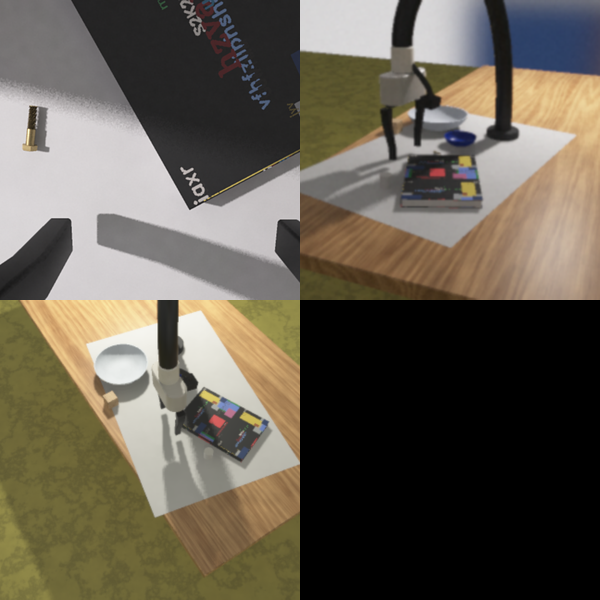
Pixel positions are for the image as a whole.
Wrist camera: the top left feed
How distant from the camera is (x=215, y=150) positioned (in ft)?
0.384

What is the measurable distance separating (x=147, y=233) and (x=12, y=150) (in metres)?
0.079

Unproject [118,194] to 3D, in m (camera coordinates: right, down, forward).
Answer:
(-0.016, 0.022, 0.138)

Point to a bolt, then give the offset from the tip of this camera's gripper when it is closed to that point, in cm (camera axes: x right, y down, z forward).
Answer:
(31, 130), offset (-6.7, -4.8, 0.5)

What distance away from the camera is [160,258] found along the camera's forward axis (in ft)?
0.471

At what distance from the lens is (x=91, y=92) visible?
13.1 centimetres

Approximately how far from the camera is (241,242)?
142 mm

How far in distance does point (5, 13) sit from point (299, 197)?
0.167 m

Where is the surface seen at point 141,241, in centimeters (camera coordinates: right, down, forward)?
(-0.4, 4.8, 14.2)

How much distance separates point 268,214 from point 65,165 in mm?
106

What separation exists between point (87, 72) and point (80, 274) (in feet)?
0.342

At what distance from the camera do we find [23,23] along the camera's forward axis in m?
0.126

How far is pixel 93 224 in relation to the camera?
14.1 centimetres

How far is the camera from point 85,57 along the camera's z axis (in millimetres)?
128

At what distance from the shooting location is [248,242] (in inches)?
5.57
